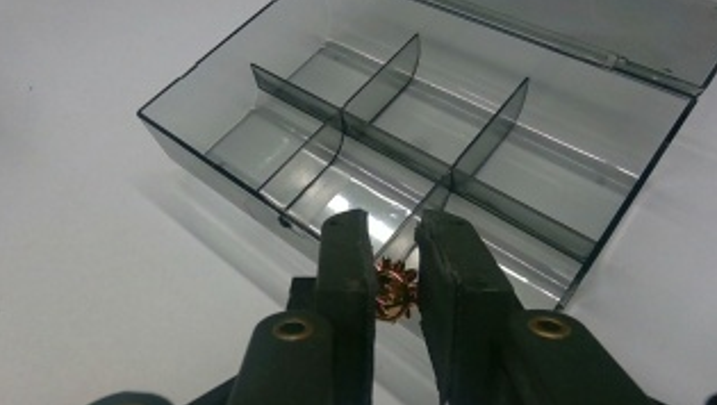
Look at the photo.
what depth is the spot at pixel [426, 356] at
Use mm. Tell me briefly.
Somewhere near 182 mm.

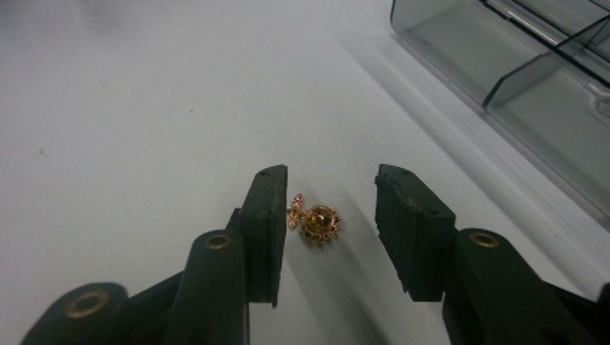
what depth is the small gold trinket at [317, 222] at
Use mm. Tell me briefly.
Somewhere near 117 mm.

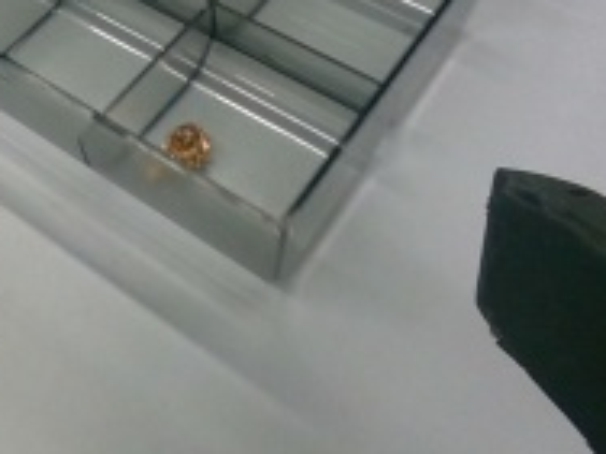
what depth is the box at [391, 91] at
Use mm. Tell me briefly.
Somewhere near 179 mm.

